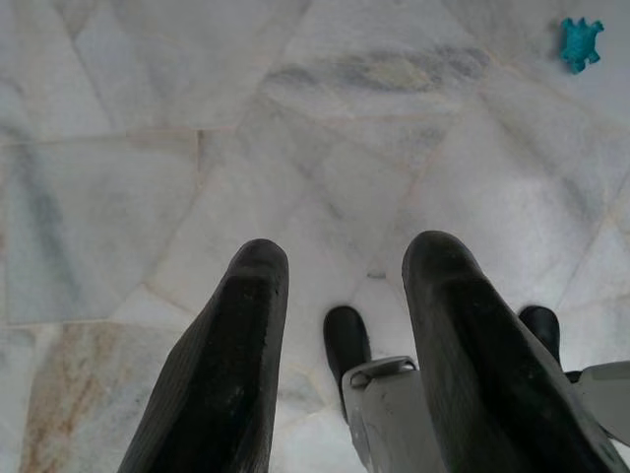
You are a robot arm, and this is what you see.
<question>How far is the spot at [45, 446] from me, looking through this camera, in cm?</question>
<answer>Its depth is about 64.1 cm.</answer>
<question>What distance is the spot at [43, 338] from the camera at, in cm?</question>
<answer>It's 65.4 cm away.</answer>
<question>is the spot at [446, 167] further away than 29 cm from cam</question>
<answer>Yes</answer>
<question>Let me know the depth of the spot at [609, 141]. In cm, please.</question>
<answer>Roughly 68.0 cm from the viewpoint.</answer>
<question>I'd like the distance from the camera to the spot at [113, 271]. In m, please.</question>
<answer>It's roughly 0.662 m from the lens.</answer>
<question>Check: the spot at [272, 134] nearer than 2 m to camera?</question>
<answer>Yes</answer>
